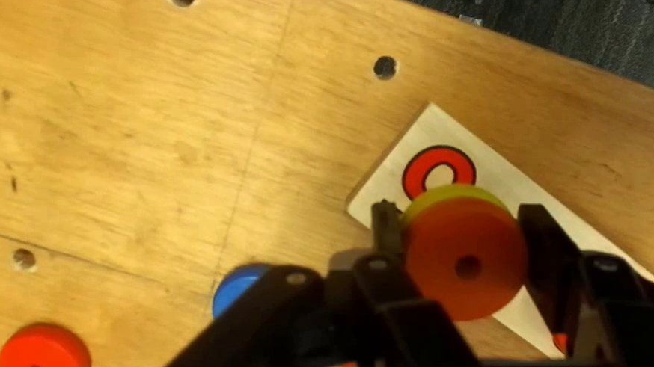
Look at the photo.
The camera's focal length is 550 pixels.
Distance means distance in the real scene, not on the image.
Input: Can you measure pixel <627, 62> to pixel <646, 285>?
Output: Approximately 106.3cm.
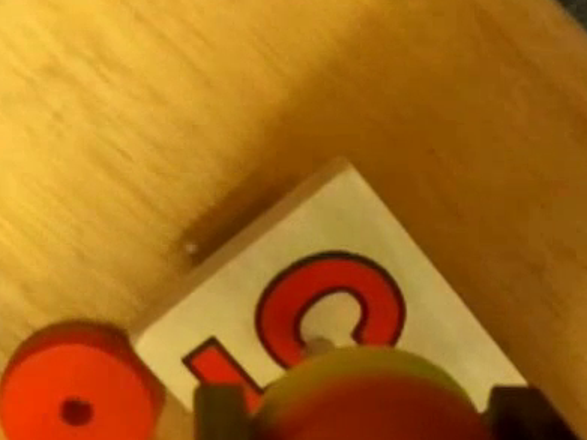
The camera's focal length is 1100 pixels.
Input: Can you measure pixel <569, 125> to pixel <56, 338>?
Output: Approximately 12.0cm.
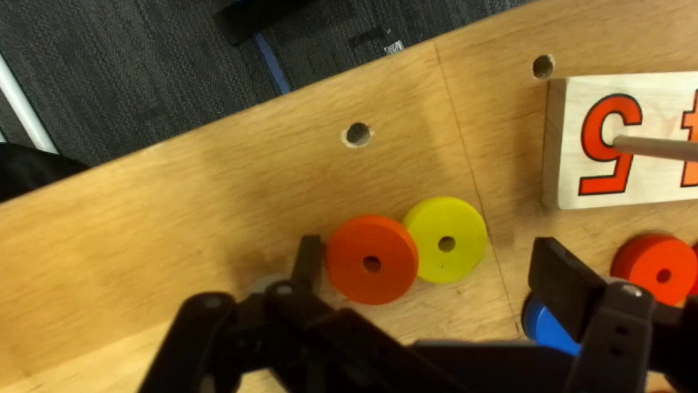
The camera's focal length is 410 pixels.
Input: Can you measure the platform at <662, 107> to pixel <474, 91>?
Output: Approximately 7.5cm.
